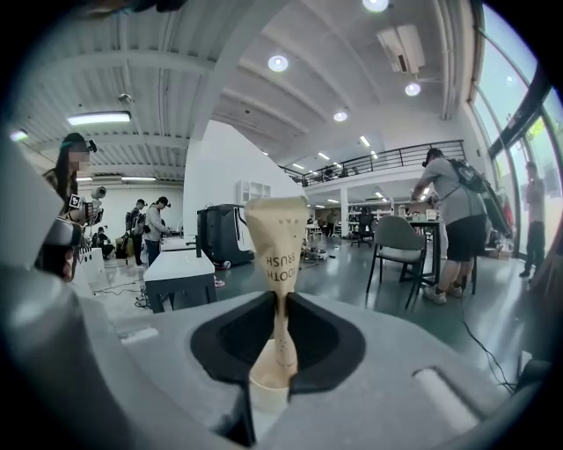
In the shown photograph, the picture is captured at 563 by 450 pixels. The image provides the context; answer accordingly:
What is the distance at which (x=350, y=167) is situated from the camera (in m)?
5.94

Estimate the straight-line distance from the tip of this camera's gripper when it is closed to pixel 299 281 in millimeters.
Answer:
1673

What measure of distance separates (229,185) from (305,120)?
5.86 m

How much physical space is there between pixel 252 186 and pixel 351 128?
5.99m

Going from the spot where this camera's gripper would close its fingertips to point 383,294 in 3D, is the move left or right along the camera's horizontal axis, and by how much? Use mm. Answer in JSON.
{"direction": "right", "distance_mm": 1030}

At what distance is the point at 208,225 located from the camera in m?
2.13

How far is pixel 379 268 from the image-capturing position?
178.7 centimetres

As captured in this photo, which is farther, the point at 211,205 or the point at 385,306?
the point at 211,205

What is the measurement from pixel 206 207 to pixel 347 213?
552.1 centimetres

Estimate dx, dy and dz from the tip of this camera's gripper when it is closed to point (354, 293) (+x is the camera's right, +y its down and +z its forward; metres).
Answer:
(0.758, 0.665, 1.102)

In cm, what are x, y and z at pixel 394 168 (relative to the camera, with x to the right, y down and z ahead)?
(425.1, -221.7, 396.5)

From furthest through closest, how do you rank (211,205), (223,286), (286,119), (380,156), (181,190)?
(286,119) → (380,156) → (181,190) → (211,205) → (223,286)

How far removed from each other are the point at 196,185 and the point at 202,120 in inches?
44.60

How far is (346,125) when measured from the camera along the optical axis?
214.12 inches

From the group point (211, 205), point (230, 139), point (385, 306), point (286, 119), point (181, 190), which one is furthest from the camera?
point (286, 119)

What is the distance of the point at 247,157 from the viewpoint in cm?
352.2

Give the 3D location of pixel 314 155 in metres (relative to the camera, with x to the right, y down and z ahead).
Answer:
(1.961, -4.517, 7.729)

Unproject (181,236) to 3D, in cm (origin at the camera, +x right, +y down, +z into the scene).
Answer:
(-196.5, 21.0, 218.1)

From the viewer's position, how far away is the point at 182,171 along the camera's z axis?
341.9 centimetres

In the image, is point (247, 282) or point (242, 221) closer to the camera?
point (247, 282)

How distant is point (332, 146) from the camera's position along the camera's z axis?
20.410 ft

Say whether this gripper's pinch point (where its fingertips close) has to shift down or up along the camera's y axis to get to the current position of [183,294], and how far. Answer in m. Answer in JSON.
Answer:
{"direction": "down", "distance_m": 0.593}

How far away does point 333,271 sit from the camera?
1911mm

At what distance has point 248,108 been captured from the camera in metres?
4.75

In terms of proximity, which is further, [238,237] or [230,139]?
[230,139]

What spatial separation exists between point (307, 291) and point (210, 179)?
3.02 metres

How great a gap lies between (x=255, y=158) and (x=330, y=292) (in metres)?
3.90
